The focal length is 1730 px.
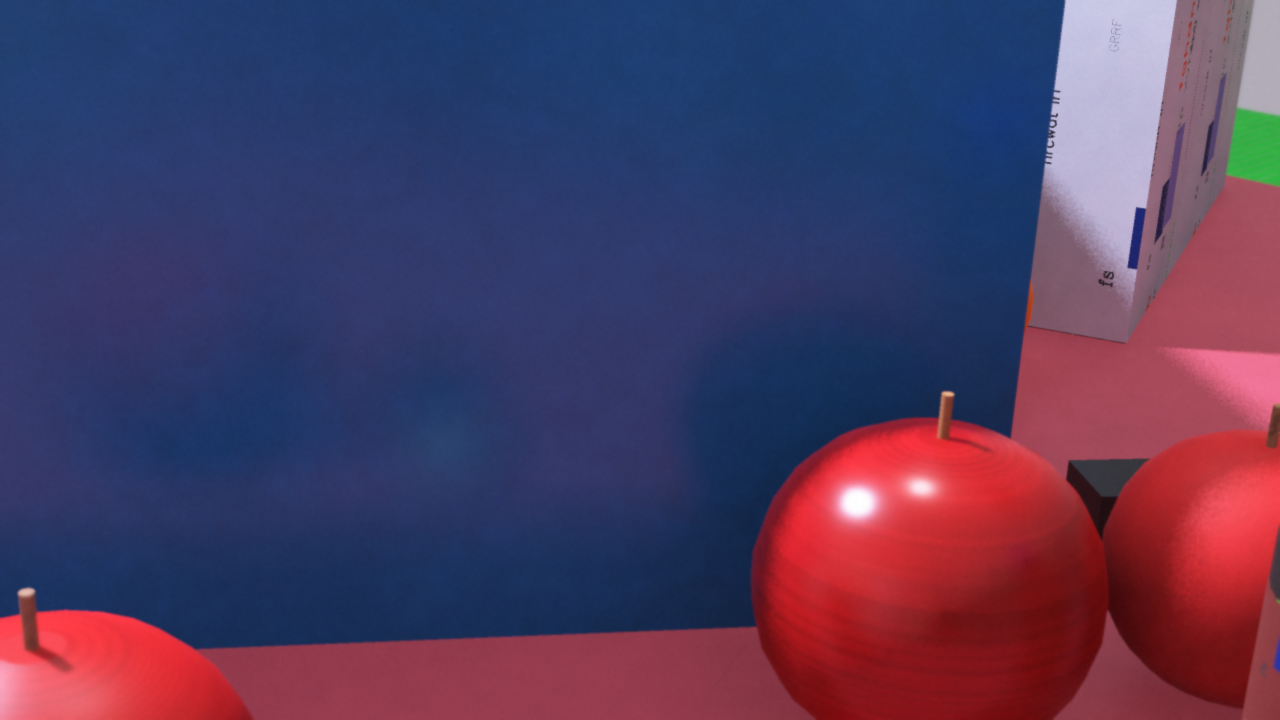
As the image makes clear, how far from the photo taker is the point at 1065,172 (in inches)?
25.40

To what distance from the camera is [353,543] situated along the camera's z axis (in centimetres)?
41.6

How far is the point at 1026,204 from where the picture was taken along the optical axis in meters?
0.411

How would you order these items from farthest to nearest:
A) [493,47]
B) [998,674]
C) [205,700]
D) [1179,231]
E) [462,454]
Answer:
[1179,231] > [462,454] > [493,47] > [998,674] > [205,700]

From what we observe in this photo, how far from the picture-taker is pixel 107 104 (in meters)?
0.371

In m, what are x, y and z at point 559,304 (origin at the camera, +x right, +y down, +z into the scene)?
(-0.019, -0.013, 0.402)

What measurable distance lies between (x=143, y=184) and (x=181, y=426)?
58 mm

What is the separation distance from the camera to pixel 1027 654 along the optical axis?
0.352m

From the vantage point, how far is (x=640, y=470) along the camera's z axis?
42.0cm

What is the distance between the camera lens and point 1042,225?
2.149ft

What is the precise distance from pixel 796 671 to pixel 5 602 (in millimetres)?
187

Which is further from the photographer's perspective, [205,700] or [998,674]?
[998,674]

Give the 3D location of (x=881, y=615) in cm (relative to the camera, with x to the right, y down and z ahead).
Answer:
(4.9, 5.2, 35.2)

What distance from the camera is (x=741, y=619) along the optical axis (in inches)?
17.30

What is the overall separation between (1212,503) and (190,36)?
247 millimetres

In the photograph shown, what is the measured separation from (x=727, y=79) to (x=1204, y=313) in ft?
1.220

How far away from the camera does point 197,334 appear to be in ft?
1.286

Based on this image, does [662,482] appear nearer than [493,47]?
No

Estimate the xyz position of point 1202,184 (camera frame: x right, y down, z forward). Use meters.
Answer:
(0.259, -0.081, 0.796)

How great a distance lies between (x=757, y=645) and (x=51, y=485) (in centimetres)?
17.4

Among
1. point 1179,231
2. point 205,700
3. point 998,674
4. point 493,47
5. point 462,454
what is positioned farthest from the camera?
point 1179,231

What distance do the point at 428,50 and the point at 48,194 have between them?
0.289ft

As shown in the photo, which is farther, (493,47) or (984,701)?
(493,47)
